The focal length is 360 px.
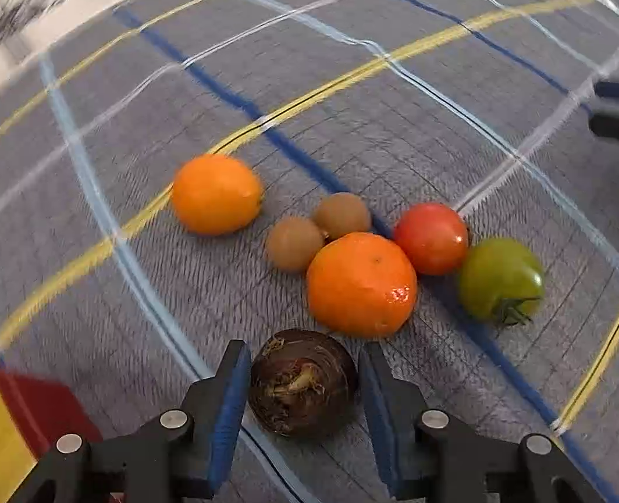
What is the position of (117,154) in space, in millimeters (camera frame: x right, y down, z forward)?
(-119, -61, 195)

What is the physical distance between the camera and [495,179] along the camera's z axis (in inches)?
6.76

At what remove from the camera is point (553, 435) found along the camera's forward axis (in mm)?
115

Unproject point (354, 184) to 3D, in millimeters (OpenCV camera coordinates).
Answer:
(22, -33, 173)

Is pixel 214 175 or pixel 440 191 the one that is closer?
pixel 214 175

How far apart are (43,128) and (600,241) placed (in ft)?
1.31

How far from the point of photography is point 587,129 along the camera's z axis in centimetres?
19.0

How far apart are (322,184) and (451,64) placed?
0.475 ft

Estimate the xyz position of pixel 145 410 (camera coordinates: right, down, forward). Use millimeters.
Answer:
(-70, 67, 130)

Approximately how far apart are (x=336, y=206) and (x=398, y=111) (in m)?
0.09

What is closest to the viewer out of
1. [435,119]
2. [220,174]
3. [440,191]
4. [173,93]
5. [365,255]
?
[365,255]

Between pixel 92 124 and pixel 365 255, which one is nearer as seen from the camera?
pixel 365 255

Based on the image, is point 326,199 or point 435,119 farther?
point 435,119

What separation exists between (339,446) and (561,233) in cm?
15.3

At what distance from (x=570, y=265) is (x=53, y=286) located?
0.27 m

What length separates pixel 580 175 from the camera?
0.17 meters

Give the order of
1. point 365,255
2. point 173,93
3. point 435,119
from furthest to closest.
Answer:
point 173,93 → point 435,119 → point 365,255

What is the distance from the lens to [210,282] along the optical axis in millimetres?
154

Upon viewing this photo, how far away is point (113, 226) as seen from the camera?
6.73 inches

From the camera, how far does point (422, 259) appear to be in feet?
0.44

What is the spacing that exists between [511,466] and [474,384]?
75 millimetres

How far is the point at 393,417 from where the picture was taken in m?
0.08

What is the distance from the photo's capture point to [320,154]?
0.598 ft
